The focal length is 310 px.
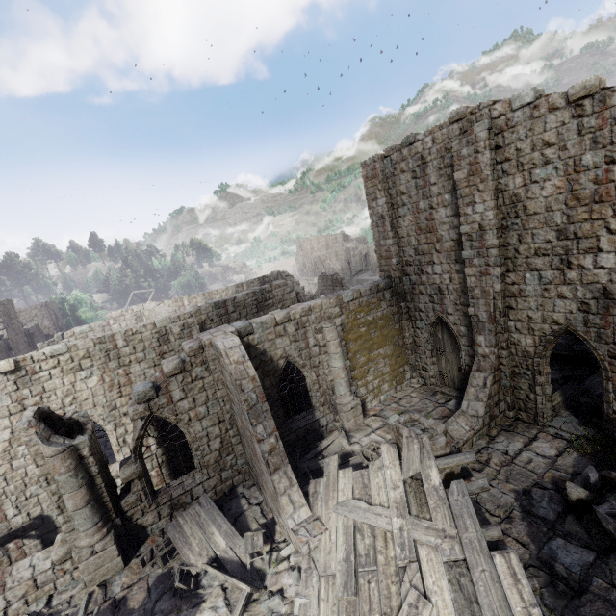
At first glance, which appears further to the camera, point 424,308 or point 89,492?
point 424,308

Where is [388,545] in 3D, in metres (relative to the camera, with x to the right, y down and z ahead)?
(1.95, 5.75, 7.46)

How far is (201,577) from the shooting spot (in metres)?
8.88

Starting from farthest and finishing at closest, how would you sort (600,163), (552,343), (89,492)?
(552,343) > (89,492) > (600,163)

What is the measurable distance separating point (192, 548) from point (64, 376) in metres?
8.26

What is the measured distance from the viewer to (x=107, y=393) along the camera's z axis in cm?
1303

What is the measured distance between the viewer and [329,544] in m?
8.02

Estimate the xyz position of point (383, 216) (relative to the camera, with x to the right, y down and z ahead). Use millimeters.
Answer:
(3743, -4554, 15258)

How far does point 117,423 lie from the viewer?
1327 cm

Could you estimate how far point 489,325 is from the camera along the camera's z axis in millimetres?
11938

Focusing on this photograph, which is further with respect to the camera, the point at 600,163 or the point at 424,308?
the point at 424,308

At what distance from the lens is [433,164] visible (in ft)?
41.4

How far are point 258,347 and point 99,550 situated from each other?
25.4ft

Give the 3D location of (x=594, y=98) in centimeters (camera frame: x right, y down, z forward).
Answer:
(770, -563, 828)

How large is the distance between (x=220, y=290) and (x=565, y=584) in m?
23.6

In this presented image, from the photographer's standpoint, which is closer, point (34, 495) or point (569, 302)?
point (569, 302)

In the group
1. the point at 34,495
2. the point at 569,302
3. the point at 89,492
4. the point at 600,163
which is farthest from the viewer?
the point at 34,495

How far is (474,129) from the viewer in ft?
34.8

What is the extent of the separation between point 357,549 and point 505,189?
12.0 meters

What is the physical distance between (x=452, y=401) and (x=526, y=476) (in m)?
4.88

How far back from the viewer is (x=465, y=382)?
14.4 metres

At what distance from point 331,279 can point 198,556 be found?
97.8 feet

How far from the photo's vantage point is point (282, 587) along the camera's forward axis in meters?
7.98
